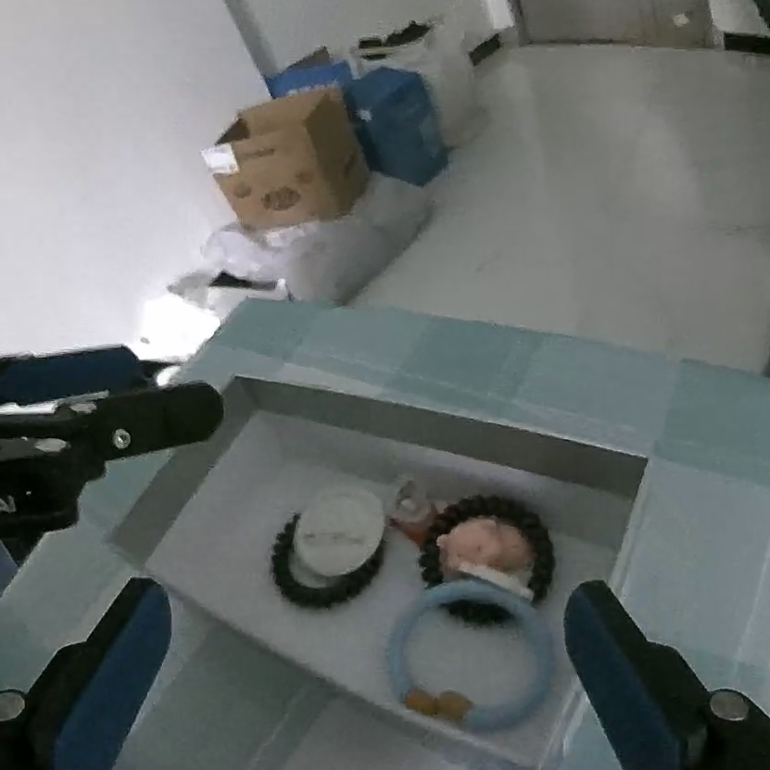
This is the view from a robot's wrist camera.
Should a claim that the white round disc takes up less space than the cardboard box @ (290,160) be corrected?
=> no
Photographed from the same distance, which would take up fewer pixels in the image, the cardboard box @ (290,160) or the white round disc?
=> the white round disc
